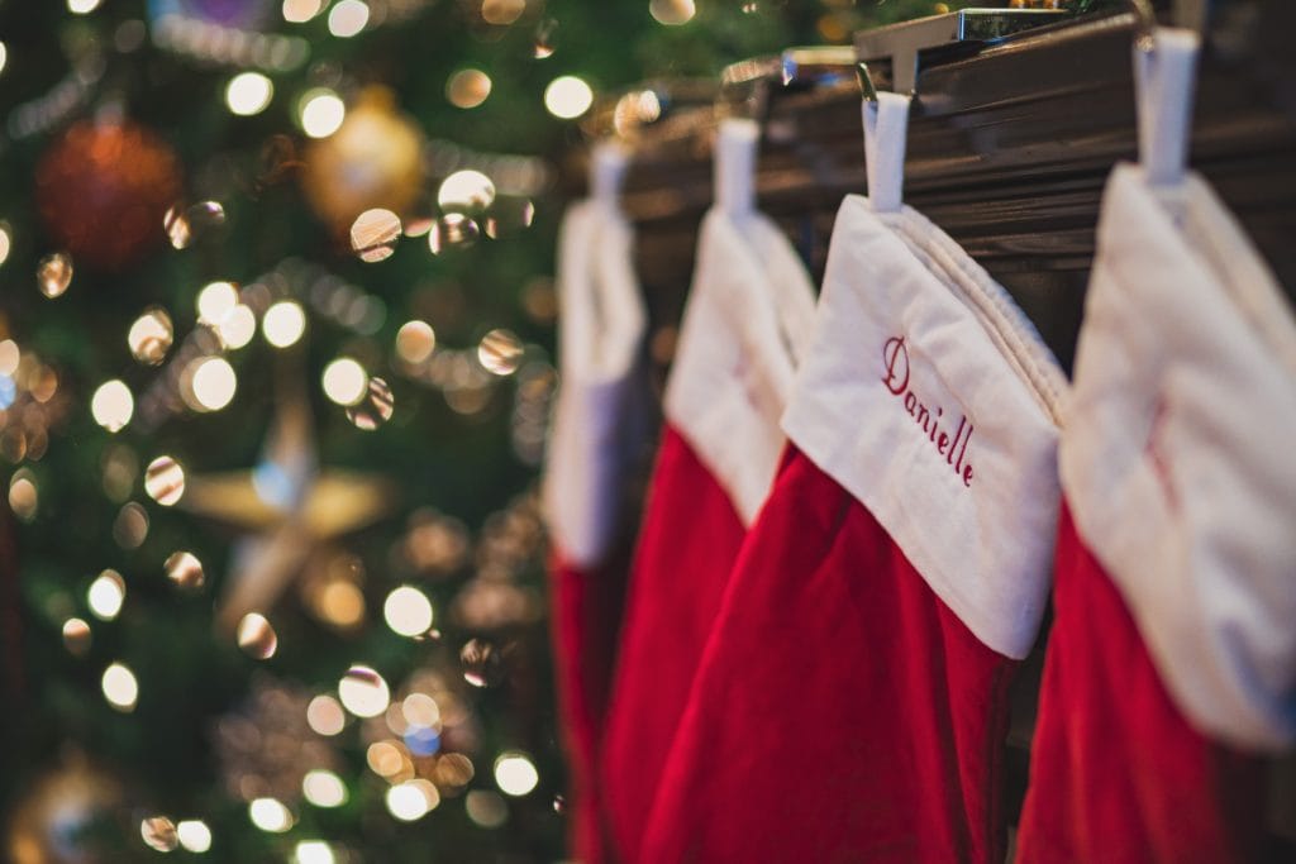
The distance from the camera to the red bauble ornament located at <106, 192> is 83.6 centimetres.
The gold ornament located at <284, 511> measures 13.0 centimetres across.
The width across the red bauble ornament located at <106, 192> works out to 7.9 centimetres.
